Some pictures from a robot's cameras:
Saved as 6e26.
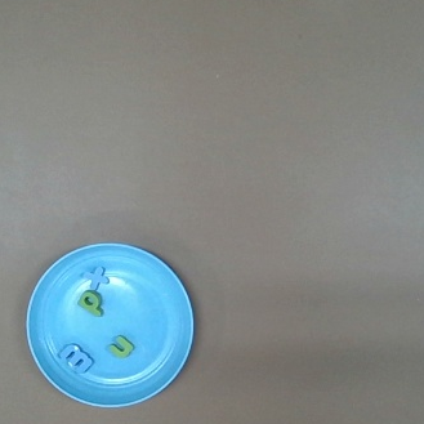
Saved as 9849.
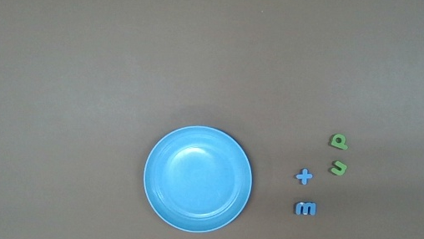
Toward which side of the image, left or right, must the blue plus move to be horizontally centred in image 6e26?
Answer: right
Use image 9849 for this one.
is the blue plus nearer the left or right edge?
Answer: right
